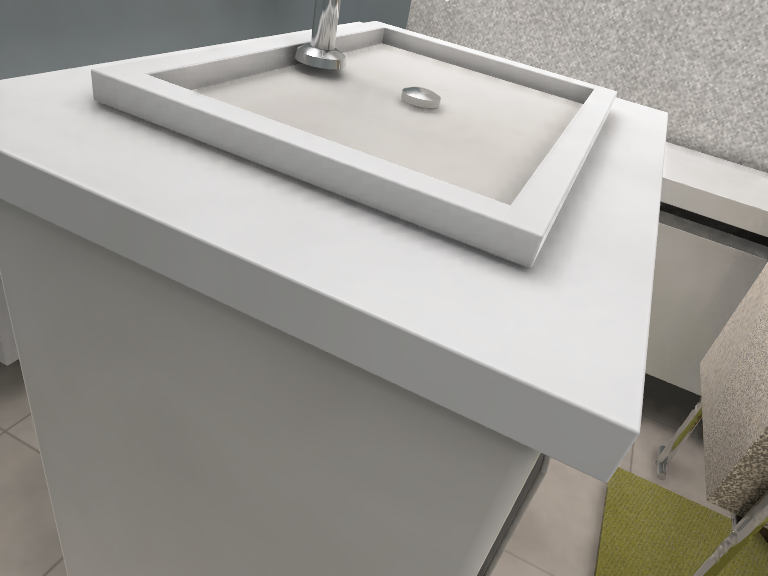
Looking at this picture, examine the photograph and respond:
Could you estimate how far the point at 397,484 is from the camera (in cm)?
40.6

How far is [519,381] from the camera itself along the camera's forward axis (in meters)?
0.29

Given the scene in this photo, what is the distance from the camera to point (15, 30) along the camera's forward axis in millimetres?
1054

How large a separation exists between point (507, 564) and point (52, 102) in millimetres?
1071

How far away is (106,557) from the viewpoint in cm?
69.1

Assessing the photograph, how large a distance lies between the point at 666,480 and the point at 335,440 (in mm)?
1241

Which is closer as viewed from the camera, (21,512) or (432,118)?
(432,118)

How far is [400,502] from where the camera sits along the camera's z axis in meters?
0.41

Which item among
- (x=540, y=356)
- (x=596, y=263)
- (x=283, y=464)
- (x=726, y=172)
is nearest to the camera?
(x=540, y=356)

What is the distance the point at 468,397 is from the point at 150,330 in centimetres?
27.0

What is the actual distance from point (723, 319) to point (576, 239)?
1033mm

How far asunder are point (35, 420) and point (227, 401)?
0.974ft

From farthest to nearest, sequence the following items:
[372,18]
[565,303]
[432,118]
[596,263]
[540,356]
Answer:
[372,18]
[432,118]
[596,263]
[565,303]
[540,356]

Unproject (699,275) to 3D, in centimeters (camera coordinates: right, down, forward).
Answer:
(68.8, -2.7, 124.3)

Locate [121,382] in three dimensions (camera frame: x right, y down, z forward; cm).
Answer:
(-23.0, 8.3, 49.9)

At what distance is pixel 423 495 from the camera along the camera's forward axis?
0.40 metres

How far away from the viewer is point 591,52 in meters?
1.39

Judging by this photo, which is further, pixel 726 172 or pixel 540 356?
pixel 726 172

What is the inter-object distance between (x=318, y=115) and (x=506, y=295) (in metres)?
0.29

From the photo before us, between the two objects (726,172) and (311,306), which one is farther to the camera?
(726,172)

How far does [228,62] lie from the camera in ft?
1.85

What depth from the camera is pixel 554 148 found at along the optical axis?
51.9 centimetres

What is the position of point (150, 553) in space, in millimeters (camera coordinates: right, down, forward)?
(-259, 295, 633)
